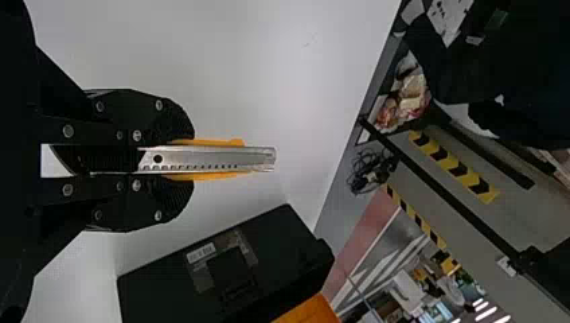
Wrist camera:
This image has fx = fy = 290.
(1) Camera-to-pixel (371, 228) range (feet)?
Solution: Approximately 12.8 ft
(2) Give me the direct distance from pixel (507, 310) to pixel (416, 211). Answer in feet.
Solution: Approximately 3.0 ft
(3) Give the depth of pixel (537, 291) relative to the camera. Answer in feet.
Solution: Approximately 6.4 ft
